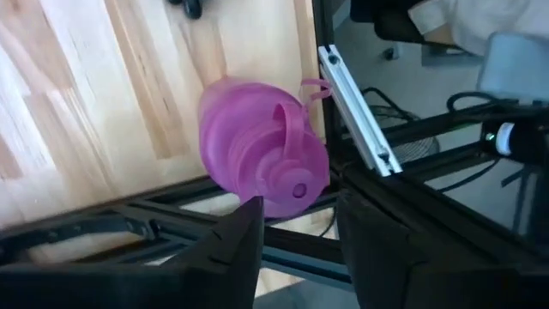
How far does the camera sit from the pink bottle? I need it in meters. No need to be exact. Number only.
0.13
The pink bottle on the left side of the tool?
Yes.
